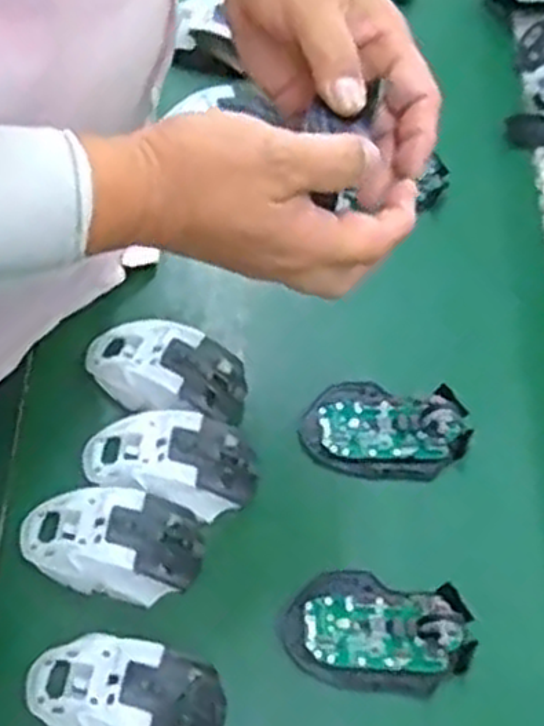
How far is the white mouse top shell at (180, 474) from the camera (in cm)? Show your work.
Opposite edges: (90, 438), (253, 493)
Physical size: about 11.6 cm
Size in the image = sqrt((253 - 90)^2 + (493 - 438)^2) = 172 px
Focal length: about 980 px
Distance = focal length * physical size / size in the image = 980 * 11.6 / 172 = 66.1 cm
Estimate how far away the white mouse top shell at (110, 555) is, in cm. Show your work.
Opposite edges: (20, 524), (201, 563)
Physical size: about 11.9 cm
Size in the image = sqrt((201 - 20)^2 + (563 - 524)^2) = 185 px
Distance = focal length * physical size / size in the image = 980 * 11.9 / 185 = 63.0 cm
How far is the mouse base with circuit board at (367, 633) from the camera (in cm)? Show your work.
Opposite edges: (283, 620), (477, 647)
Physical size: about 12.3 cm
Size in the image = sqrt((477 - 283)^2 + (647 - 620)^2) = 196 px
Distance = focal length * physical size / size in the image = 980 * 12.3 / 196 = 61.5 cm
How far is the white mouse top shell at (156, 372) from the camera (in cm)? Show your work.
Opposite edges: (85, 359), (246, 380)
Physical size: about 11.6 cm
Size in the image = sqrt((246 - 85)^2 + (380 - 359)^2) = 162 px
Distance = focal length * physical size / size in the image = 980 * 11.6 / 162 = 70.2 cm
